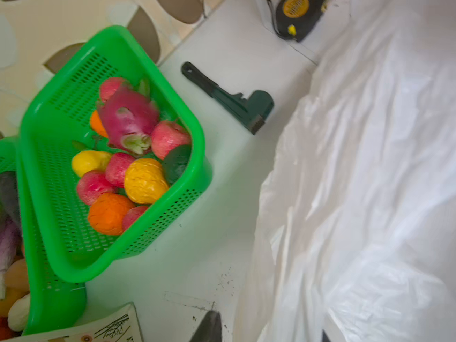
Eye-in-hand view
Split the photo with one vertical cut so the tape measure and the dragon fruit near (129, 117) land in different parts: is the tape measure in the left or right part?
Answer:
right
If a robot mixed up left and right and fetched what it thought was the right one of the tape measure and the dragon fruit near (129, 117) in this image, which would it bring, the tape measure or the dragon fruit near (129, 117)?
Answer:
the dragon fruit
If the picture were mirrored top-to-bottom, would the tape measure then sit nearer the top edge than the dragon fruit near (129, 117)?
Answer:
no
